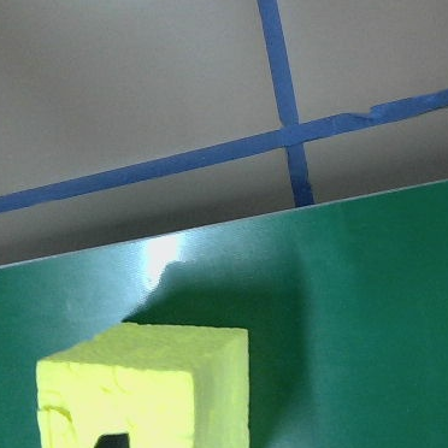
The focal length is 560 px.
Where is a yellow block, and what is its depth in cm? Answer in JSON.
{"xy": [163, 384], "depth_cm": 18.9}
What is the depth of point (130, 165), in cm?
32.0
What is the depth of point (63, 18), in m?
0.327
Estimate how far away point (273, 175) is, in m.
0.298
